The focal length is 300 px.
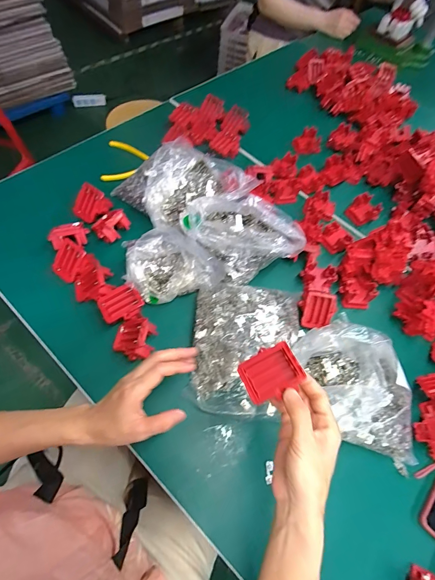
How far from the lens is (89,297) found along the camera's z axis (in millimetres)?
506

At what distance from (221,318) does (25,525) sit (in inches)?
12.91

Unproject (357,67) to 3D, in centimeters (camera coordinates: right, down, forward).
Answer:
(40.6, -64.6, 88.3)

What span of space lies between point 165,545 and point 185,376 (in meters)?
0.258

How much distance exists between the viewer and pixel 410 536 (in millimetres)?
417

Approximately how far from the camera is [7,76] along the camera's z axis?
1524 mm

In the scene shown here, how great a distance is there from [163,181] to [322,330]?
0.400m

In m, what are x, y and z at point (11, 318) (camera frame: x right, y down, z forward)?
(-0.816, 0.114, 1.197)

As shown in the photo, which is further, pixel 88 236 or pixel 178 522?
pixel 88 236

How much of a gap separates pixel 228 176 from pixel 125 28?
2.434 meters

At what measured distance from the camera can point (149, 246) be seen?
0.535 m

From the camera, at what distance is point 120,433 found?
344 mm

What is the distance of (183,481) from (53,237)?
1.473 feet

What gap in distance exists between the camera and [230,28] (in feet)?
6.678

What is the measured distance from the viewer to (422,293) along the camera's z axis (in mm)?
573

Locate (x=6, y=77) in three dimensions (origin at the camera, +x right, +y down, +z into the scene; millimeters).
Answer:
(-1059, -1064, 1524)

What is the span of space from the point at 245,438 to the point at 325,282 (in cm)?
31.5

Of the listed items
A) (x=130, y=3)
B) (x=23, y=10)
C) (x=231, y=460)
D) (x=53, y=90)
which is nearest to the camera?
(x=231, y=460)

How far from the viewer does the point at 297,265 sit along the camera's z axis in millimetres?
600

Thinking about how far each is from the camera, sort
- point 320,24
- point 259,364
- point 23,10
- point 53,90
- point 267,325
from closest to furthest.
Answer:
1. point 259,364
2. point 267,325
3. point 320,24
4. point 23,10
5. point 53,90

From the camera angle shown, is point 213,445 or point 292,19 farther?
point 292,19

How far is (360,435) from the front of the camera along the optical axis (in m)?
0.433

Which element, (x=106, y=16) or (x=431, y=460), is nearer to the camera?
(x=431, y=460)
